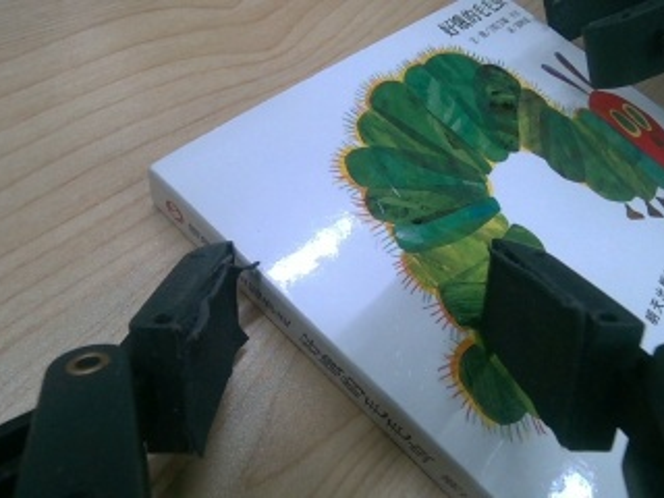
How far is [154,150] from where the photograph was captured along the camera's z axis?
128mm

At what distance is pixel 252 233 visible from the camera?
0.095 meters

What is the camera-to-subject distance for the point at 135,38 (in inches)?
5.79

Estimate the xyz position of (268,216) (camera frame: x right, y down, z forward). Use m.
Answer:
(-0.016, -0.008, 0.109)

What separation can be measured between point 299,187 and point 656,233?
109mm

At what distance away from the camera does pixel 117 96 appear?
13.4 cm

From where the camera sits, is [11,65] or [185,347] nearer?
[185,347]

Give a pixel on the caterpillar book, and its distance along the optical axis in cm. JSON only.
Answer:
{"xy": [455, 196], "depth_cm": 12.6}

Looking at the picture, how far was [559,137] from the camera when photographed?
0.513 ft

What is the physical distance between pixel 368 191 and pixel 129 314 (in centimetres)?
6.7

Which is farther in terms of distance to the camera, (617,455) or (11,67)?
(11,67)

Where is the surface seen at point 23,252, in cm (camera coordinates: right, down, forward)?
(-7.4, 0.1, 10.5)

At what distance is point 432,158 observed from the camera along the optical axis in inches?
5.27

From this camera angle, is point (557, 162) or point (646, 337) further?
point (557, 162)

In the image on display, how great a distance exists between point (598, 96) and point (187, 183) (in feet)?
0.532

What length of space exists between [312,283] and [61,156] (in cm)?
8.0

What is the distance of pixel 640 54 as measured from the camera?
14.9 centimetres

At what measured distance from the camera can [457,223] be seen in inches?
4.62
